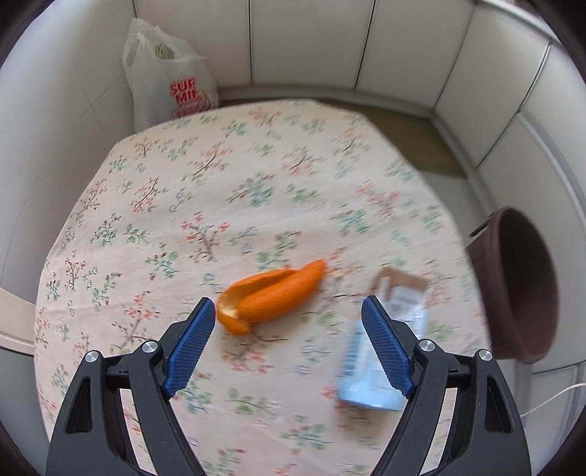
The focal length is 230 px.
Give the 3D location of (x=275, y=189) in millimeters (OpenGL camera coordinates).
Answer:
(-15, 60, -250)

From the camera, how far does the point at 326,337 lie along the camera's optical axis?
183 mm

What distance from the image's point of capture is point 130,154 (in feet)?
0.924

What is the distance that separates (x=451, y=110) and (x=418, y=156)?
31.8 cm

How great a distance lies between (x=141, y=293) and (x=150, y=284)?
0.047 ft

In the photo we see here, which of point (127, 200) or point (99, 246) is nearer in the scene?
point (99, 246)

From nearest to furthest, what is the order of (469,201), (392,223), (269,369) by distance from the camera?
(269,369) < (392,223) < (469,201)

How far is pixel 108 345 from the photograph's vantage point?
16.1 cm

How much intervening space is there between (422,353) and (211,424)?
0.601 feet

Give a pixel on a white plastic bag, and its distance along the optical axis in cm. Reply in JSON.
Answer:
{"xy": [169, 81], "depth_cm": 46.3}

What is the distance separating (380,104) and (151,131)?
0.891 meters

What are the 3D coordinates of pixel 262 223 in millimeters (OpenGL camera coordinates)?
(-27, 20, -229)

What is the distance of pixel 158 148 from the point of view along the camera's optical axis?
0.930 feet

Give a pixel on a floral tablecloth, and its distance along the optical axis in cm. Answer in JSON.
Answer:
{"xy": [205, 176], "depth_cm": 25.7}

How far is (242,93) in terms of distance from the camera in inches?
28.89

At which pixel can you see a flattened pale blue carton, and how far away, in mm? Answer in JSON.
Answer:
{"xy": [365, 372], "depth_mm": 146}

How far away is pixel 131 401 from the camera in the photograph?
13.8 cm

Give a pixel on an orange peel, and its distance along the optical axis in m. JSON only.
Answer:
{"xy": [269, 300], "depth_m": 0.174}

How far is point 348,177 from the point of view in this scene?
0.870ft

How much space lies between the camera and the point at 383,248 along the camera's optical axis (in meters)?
0.224

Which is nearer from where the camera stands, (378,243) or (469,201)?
(378,243)

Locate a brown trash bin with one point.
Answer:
(520, 286)
